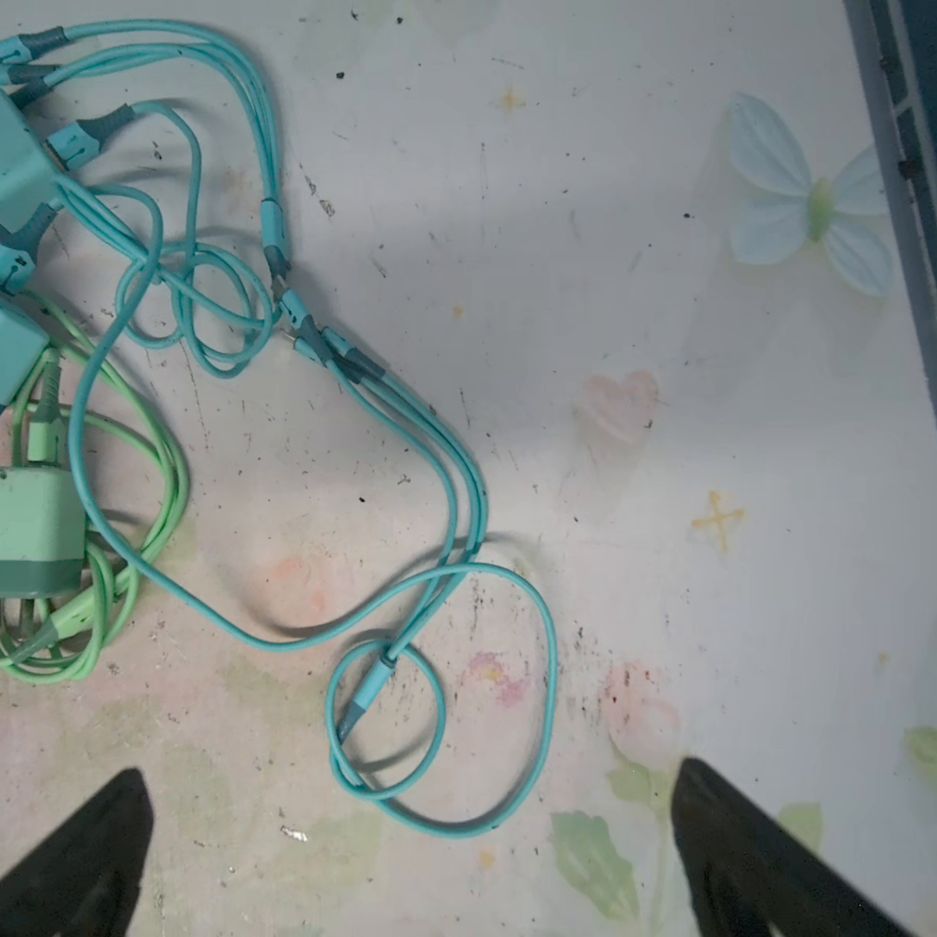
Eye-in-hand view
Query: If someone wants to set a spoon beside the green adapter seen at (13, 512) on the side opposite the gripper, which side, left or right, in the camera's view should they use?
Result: left
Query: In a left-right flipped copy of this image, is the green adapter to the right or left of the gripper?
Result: right
